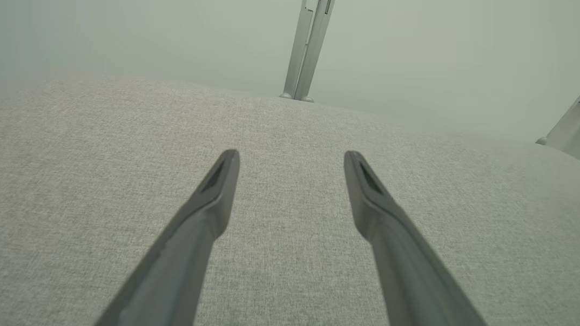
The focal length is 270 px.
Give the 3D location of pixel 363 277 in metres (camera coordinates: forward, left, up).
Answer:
(0.196, -0.053, -0.082)

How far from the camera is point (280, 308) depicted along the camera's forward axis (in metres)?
0.169

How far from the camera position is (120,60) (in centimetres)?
62.7

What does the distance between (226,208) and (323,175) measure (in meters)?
0.193

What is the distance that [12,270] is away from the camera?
0.483 feet

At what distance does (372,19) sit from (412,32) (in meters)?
0.120

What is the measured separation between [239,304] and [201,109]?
0.769ft

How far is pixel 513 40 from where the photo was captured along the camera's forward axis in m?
0.718

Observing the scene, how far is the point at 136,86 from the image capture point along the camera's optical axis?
34.7 centimetres

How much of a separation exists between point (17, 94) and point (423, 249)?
16.78 inches

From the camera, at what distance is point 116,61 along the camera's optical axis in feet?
2.060

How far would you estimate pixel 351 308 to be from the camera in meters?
0.178

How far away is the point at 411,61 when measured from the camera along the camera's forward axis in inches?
28.51

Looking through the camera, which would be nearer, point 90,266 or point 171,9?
point 90,266

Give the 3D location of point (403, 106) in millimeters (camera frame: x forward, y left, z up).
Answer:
(815, -352, 176)

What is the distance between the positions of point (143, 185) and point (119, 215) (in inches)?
1.22

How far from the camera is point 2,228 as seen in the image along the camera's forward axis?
0.163 metres

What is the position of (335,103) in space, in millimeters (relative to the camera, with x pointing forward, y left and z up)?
(779, -136, 179)

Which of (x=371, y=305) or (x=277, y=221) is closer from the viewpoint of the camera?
(x=371, y=305)

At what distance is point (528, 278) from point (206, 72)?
2.307 ft

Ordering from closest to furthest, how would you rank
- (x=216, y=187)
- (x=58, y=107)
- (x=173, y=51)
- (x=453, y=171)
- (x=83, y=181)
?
1. (x=216, y=187)
2. (x=83, y=181)
3. (x=58, y=107)
4. (x=453, y=171)
5. (x=173, y=51)

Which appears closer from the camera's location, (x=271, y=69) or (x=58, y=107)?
(x=58, y=107)

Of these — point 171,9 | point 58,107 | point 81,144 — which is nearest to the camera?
point 81,144
